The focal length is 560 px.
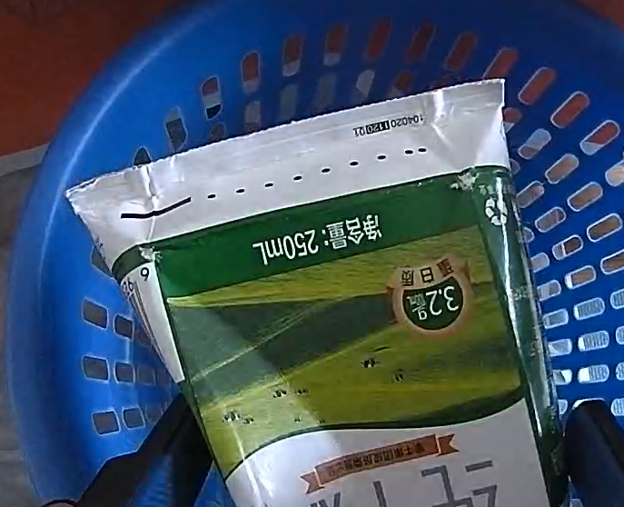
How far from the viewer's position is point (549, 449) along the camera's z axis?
0.095 meters

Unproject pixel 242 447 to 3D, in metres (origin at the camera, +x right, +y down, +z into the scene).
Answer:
(-0.013, 0.033, 0.093)

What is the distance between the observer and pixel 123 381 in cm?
19.7

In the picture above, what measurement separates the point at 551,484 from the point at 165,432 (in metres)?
0.073

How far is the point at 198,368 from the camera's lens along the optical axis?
9.6cm

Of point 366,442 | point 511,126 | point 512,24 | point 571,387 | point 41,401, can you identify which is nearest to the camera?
point 366,442

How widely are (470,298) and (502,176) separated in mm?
26

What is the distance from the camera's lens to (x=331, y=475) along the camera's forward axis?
0.312 ft

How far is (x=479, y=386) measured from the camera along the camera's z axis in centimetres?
9.8

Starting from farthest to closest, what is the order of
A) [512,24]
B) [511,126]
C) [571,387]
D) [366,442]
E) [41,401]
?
[571,387] → [511,126] → [512,24] → [41,401] → [366,442]

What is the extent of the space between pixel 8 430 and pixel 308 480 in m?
0.344

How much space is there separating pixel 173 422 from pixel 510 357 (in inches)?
2.53

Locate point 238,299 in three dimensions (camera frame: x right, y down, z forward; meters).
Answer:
(-0.013, 0.008, 0.100)

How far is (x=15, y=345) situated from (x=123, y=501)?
69 millimetres

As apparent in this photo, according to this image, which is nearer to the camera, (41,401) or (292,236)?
(292,236)

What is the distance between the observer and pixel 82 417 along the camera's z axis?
0.147 meters

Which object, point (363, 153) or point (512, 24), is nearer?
point (363, 153)

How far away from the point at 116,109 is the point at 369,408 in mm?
110

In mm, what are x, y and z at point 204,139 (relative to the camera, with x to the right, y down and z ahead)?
(-43, -45, 216)

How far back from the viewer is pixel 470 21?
19.3 cm

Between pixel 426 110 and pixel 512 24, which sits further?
pixel 512 24

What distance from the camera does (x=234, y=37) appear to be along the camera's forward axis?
0.576 ft

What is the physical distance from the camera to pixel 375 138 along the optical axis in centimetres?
11.3
